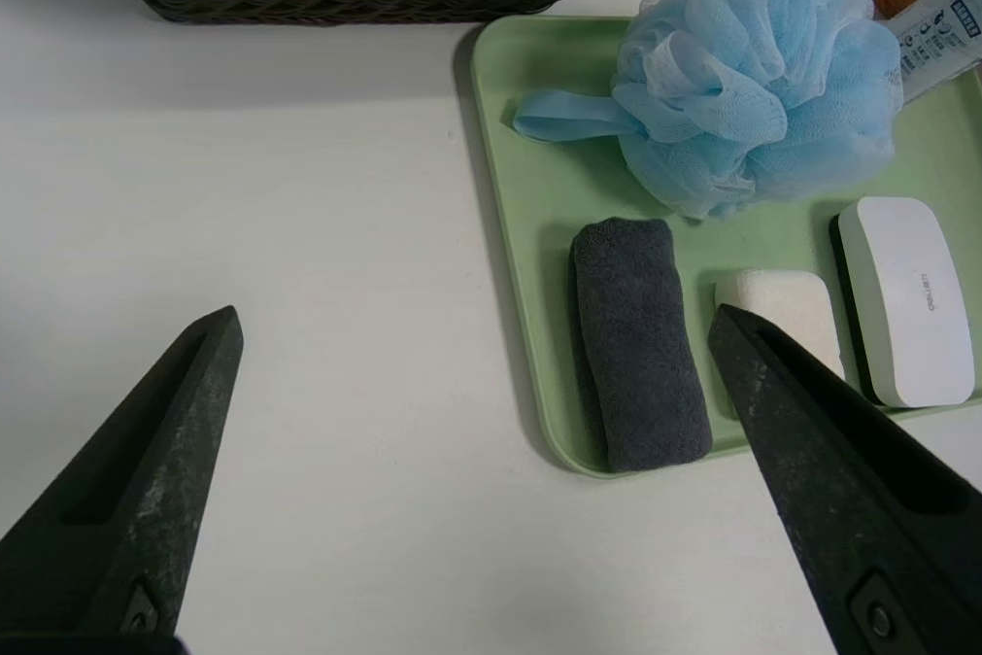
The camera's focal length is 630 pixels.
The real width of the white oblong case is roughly 64 millimeters.
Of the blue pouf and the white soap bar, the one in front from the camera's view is the blue pouf.
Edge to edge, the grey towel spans 49 millimeters.
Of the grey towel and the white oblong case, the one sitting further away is the white oblong case.
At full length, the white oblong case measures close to 130 millimeters.
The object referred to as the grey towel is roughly 125 millimeters long.
